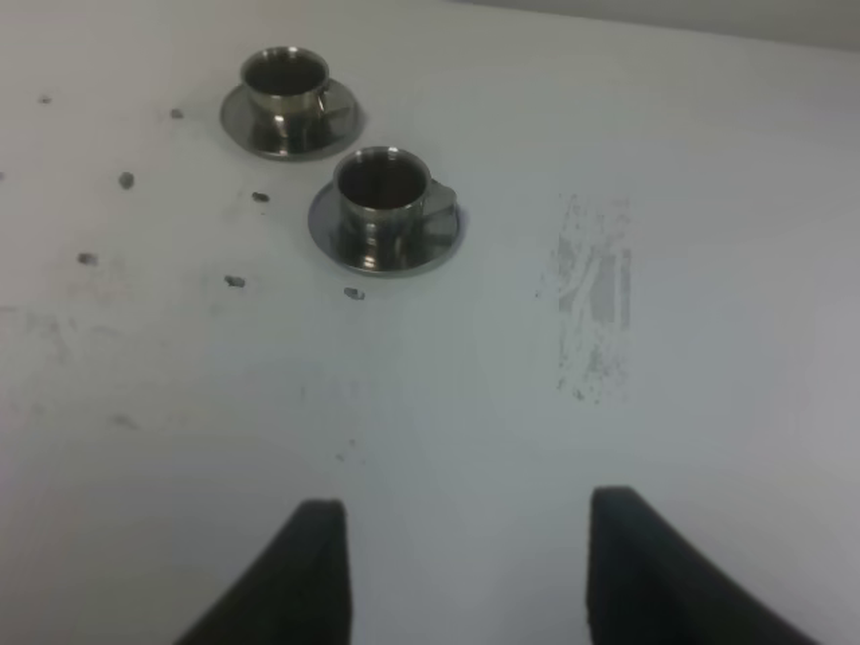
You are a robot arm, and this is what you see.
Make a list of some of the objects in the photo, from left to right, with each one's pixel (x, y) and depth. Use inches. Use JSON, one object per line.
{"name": "metal cup", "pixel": [285, 88], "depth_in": 22.0}
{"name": "metal saucer", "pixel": [339, 126], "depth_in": 22.3}
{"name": "metal cup", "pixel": [382, 191], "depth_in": 19.4}
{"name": "metal saucer", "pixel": [437, 235], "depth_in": 19.7}

